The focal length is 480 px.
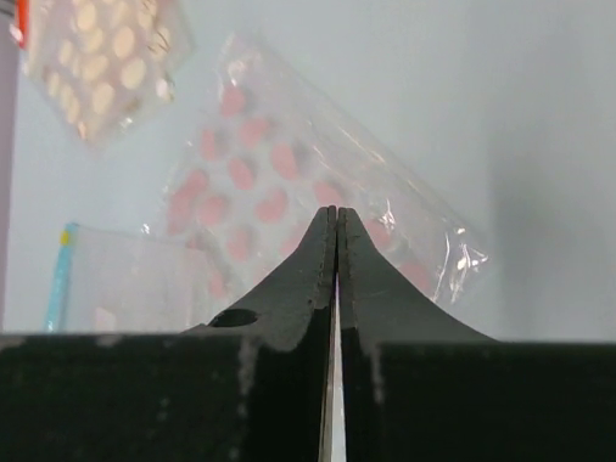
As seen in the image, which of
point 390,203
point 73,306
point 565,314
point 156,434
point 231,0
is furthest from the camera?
point 73,306

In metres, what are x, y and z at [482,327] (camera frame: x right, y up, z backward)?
(0.090, -0.049, -0.241)

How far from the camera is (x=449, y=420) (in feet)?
0.129

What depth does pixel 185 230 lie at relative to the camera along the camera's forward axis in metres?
0.405

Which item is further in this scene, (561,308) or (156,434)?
(561,308)

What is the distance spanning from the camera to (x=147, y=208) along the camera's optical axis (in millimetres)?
447

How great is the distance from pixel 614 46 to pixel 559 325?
0.420 feet

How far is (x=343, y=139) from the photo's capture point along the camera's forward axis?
0.300 meters

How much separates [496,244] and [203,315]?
0.237 meters

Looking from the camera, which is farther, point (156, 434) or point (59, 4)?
point (59, 4)

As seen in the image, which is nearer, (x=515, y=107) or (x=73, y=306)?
(x=515, y=107)

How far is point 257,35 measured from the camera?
359mm

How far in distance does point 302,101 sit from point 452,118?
0.111 meters

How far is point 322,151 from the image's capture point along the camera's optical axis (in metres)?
0.311

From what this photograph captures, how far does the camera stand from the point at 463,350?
0.135ft

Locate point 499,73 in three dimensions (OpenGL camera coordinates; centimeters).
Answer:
(9.7, 8.1, -23.6)

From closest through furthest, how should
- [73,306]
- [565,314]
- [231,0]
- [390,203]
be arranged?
1. [565,314]
2. [390,203]
3. [231,0]
4. [73,306]

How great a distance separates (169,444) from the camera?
4.0cm

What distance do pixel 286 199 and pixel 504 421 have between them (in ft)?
0.956

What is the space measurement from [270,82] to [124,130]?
0.687 ft

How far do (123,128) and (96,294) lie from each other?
0.173 meters

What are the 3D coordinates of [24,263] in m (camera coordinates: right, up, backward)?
(-0.369, -0.041, -0.644)

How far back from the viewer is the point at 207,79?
39.6 cm
